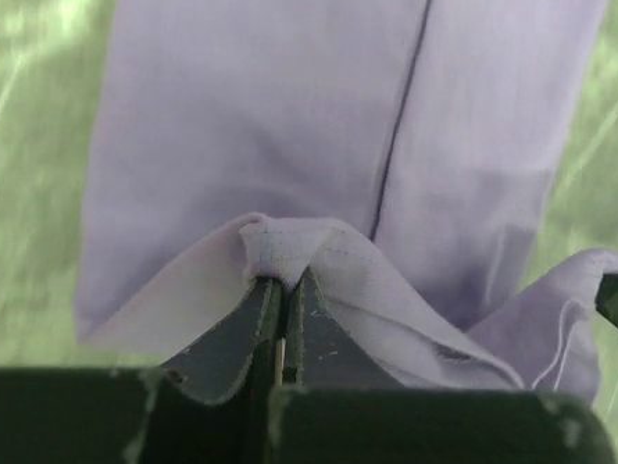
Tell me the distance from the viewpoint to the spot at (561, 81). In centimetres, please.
Depth: 27.8 cm.

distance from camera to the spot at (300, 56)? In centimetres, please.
The camera is 21.8 cm from the spot at (300, 56).

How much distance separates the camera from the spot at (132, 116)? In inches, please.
Depth: 7.9 in.

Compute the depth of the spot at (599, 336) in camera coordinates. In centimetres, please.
It's 37.5 cm away.

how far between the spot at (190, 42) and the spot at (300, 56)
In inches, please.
That's roughly 1.8 in.

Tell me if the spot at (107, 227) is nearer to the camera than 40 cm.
yes

